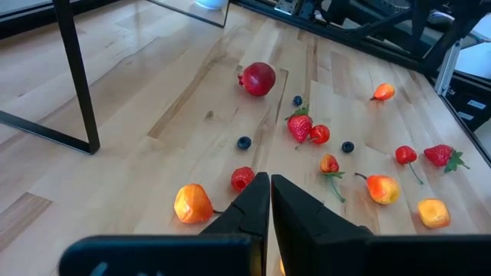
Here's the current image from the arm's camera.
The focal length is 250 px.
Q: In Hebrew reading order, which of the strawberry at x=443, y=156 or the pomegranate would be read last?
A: the pomegranate
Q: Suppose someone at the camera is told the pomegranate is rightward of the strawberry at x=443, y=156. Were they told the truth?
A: no
